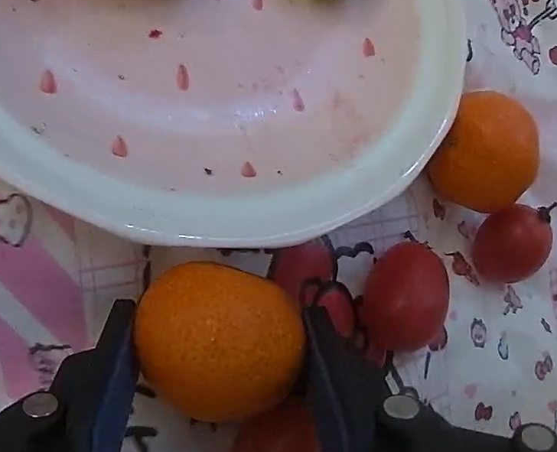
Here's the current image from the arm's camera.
Q: Estimate the true distance between the spot at <427, 179> and the spot at <111, 398>. (in cm)
A: 13.3
Q: What depth does the camera see the spot at <402, 285> at (cm)?
A: 13.9
Q: Where along the depth axis is the spot at <111, 398>, counting from the camera (cm)?
A: 8.3
Q: Looking at this photo, what's the depth of the spot at <461, 359> (cm)?
A: 16.0
Q: With the spot at <427, 179> as zero, what's the depth of the spot at <522, 4> (cm)?
A: 3.5
Q: How far away from the viewer does the spot at <304, 56> sit (cm)?
A: 16.1
Q: Work out how far the spot at <494, 264> is from the camera's viewpoint. (in cm)
A: 16.3
